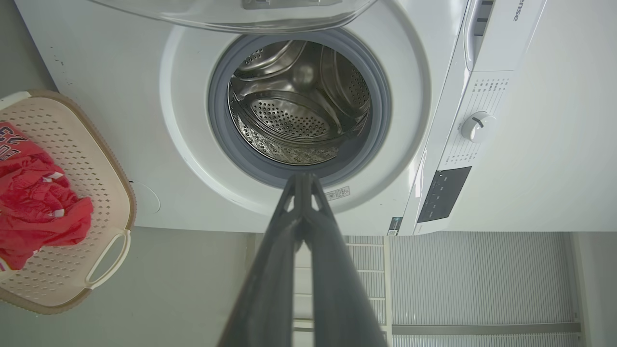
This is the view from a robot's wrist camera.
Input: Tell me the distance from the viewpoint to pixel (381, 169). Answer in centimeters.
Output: 51.2 cm
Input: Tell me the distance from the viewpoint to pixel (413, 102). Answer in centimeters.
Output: 42.6 cm
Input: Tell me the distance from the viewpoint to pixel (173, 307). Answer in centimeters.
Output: 88.6 cm
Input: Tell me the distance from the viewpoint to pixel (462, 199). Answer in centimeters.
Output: 63.9 cm
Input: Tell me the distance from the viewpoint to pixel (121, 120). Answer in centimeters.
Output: 45.5 cm
